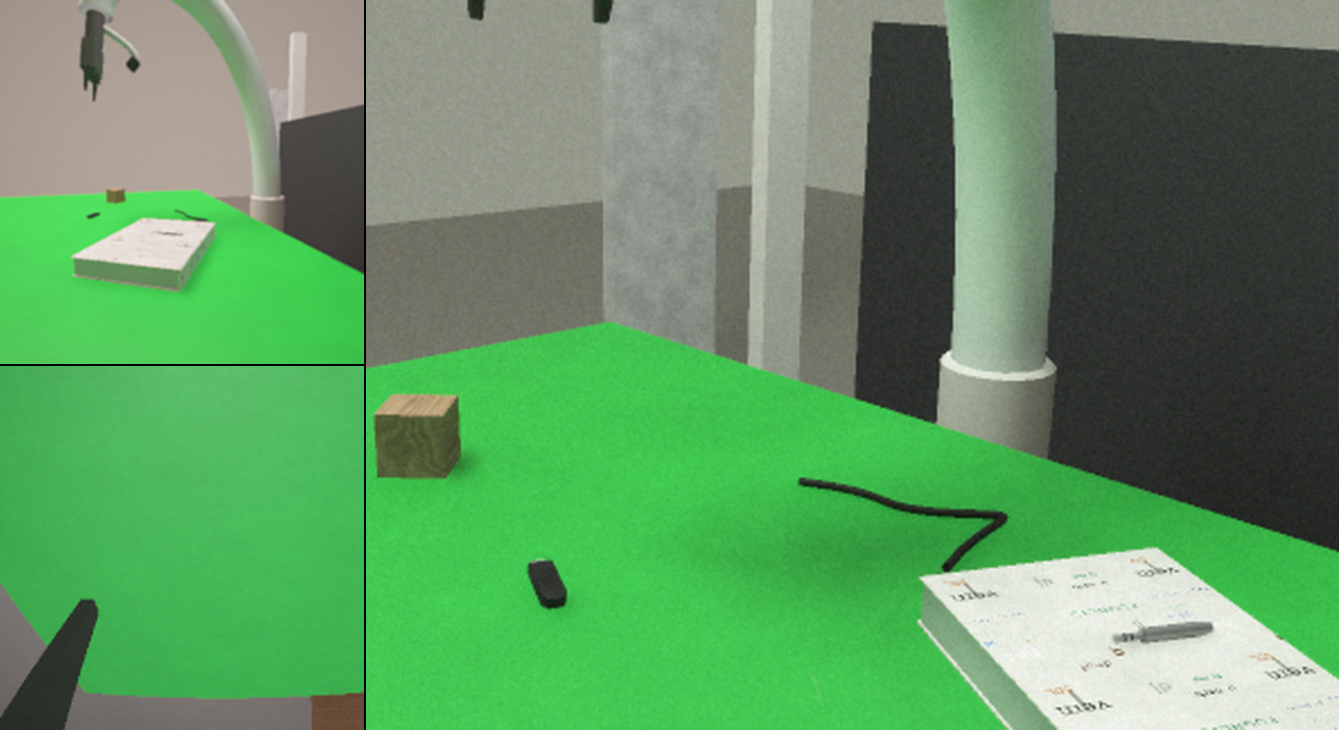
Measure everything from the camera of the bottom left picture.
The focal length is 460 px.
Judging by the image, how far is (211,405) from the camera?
0.362m

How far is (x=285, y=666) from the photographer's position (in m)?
0.654

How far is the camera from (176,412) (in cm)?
37.2

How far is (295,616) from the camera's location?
0.558m

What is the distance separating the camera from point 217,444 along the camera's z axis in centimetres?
39.0

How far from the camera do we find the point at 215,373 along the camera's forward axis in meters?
0.340

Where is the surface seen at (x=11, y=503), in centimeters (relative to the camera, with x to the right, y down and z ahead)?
(-18.9, -4.4, 48.5)

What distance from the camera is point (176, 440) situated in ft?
1.290

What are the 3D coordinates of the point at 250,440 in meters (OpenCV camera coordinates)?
(0.057, -0.092, 0.381)

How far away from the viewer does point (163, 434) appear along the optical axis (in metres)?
0.390

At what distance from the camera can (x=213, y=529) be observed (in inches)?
18.33
